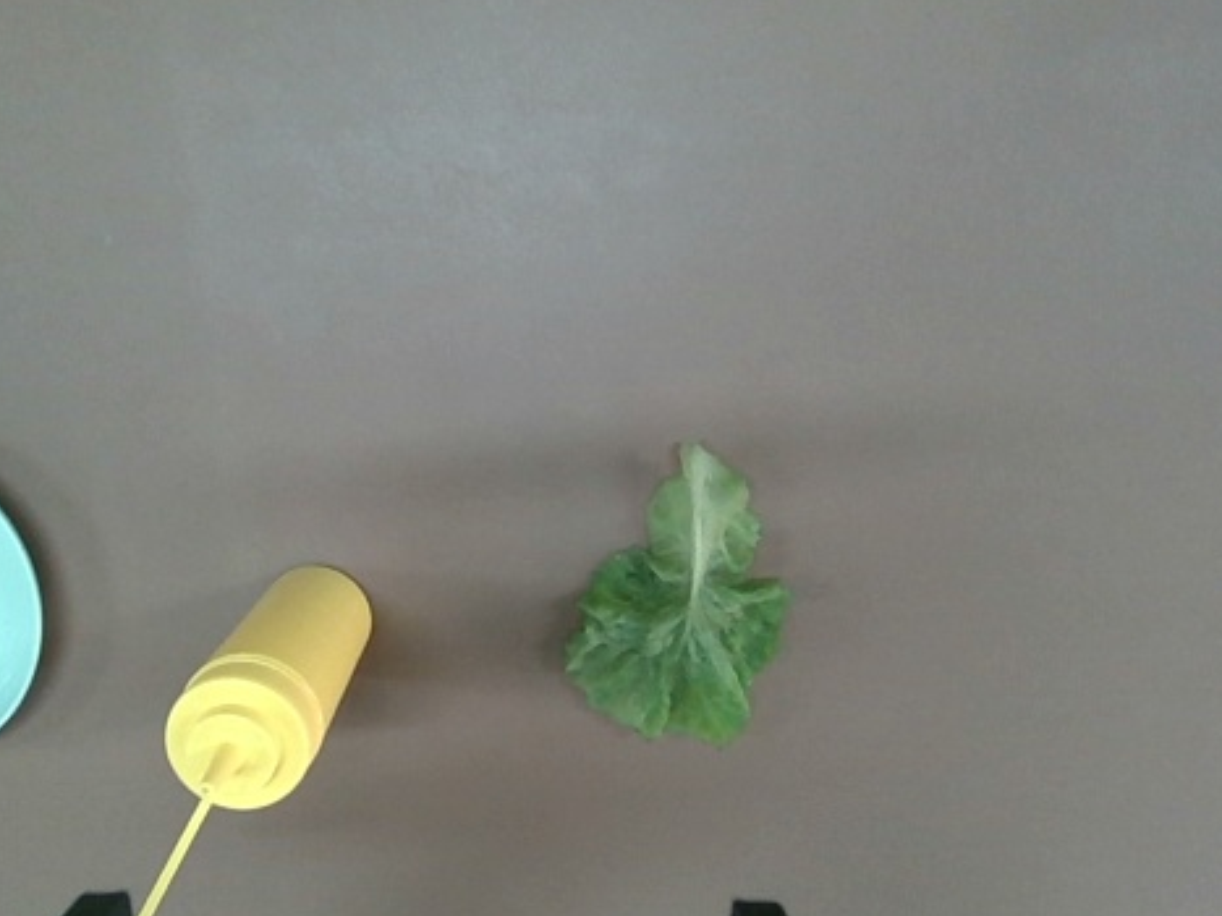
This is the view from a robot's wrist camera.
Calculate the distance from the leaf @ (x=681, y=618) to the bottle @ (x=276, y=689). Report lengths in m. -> ~0.236 m
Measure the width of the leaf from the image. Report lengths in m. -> ~0.109 m
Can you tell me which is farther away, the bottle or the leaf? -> the leaf
